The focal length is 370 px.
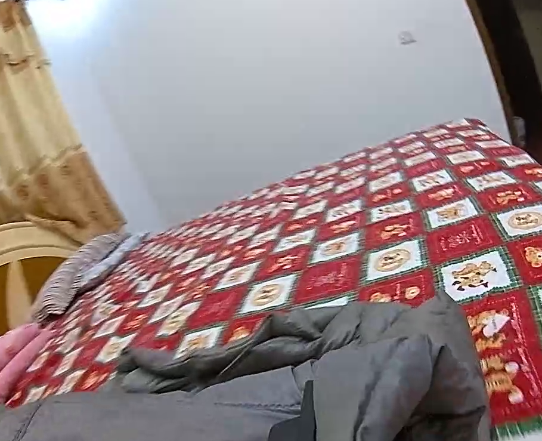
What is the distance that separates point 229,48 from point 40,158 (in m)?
1.27

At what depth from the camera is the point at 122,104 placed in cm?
242.3

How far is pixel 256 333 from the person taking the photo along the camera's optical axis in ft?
1.15

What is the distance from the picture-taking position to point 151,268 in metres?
1.08

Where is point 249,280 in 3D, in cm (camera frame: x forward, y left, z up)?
(61.4, 3.7, -10.0)

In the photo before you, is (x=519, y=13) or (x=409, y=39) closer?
(x=409, y=39)

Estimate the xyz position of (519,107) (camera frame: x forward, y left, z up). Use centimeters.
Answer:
(299.2, -239.7, 128.7)

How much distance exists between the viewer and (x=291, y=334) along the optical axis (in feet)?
1.12

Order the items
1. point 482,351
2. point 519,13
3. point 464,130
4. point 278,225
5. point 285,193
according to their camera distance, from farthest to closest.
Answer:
1. point 519,13
2. point 285,193
3. point 464,130
4. point 278,225
5. point 482,351

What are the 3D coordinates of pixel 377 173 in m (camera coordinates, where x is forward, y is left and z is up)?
(0.895, -0.261, 0.122)

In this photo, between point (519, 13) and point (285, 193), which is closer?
point (285, 193)

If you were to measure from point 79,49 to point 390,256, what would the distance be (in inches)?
111.22

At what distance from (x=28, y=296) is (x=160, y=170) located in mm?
1340

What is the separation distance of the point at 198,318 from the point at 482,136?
0.84 meters

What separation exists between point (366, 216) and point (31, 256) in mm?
1606

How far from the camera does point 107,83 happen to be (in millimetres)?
2385

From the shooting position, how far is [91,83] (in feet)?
7.76

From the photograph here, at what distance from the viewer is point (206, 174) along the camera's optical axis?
2470 millimetres

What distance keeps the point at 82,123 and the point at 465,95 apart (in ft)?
7.84

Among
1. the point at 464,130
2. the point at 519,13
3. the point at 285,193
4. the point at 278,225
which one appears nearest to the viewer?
the point at 278,225

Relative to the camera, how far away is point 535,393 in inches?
7.35

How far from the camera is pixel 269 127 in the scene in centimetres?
226.2

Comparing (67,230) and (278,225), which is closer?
(278,225)
